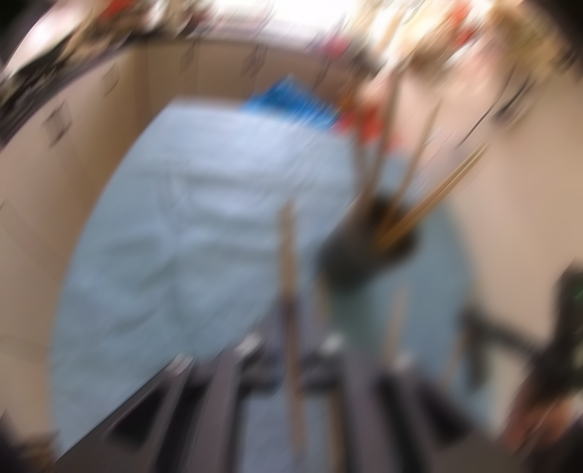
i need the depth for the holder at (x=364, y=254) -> 19.6 centimeters from the camera.
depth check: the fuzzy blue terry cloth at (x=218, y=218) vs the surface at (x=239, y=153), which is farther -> The surface at (x=239, y=153), I'd say.
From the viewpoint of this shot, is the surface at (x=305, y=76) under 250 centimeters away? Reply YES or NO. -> YES
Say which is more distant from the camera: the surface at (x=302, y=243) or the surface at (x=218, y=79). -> The surface at (x=218, y=79) is deeper.
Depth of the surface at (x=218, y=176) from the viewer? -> About 30.5 centimeters from the camera.
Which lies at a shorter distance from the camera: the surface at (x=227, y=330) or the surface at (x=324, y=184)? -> Pretty sure it's the surface at (x=227, y=330).
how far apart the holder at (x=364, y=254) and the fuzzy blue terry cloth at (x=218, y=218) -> Around 17.8 centimeters, point to point.
